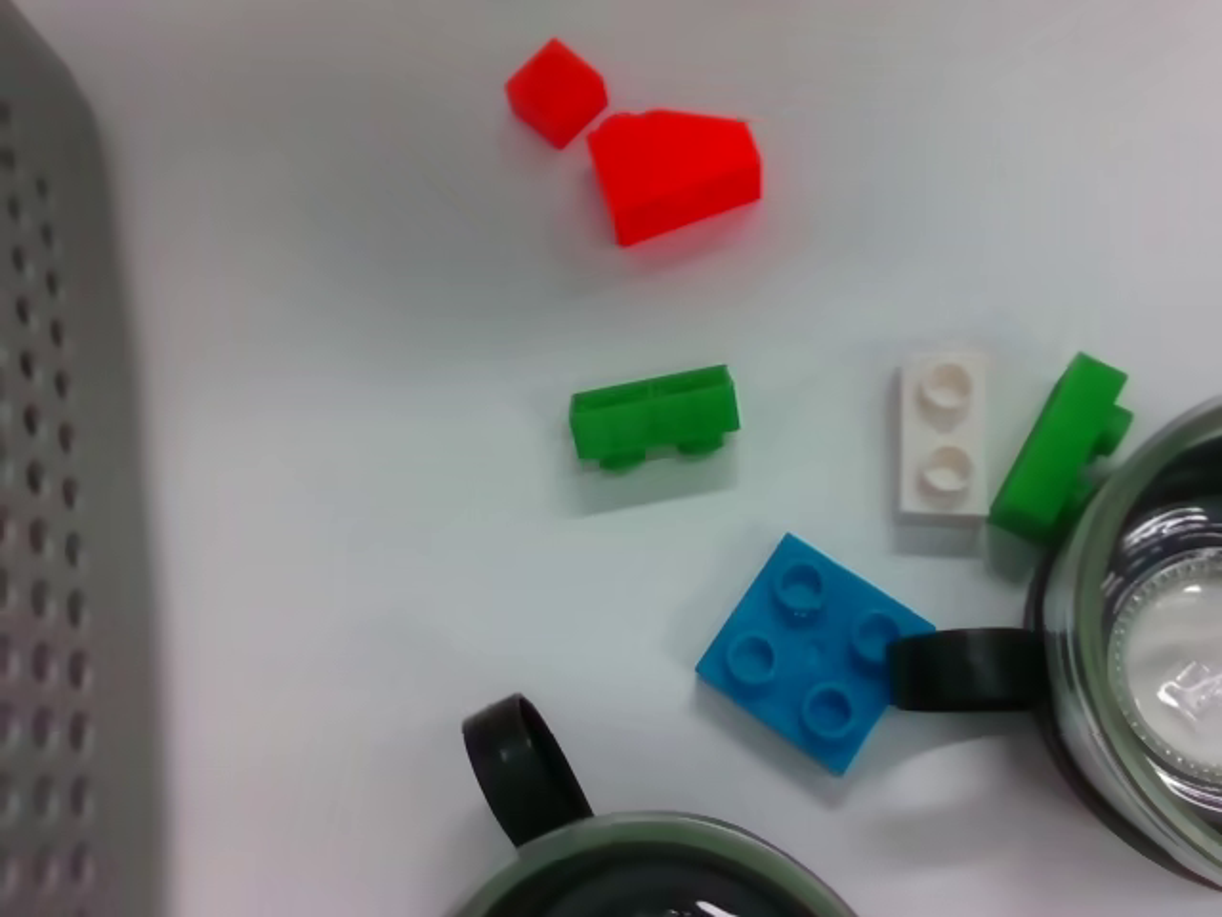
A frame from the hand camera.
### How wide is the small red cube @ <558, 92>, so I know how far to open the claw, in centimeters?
Roughly 1.8 centimeters

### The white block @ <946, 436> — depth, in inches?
Roughly 8.6 inches

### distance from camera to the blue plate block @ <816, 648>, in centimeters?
Roughly 20.7 centimeters

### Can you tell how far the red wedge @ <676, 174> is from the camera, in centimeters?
Roughly 23.3 centimeters

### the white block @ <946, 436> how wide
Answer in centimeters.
Roughly 1.5 centimeters

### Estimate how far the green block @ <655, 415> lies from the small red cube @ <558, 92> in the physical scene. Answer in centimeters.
Roughly 7.9 centimeters

